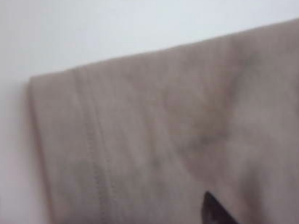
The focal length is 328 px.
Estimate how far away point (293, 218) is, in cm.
15.7
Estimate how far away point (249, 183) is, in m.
0.158
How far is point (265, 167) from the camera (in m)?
0.160
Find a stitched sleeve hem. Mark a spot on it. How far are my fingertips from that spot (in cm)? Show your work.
Where the fingertips would meet: pixel (95, 203), depth ≈ 9.5 cm
Stitched sleeve hem: pixel (96, 165), depth ≈ 15.2 cm
Forward = object depth − fingertip depth = 15.2 − 9.5 = 5.7 cm
Right of the fingertips ≈ -0.5 cm
Down from the fingertips ≈ 0.5 cm
Distance = √(forward² + right² + down²) = √(5.7² + (-0.5)² + 0.5²) = 5.7 cm
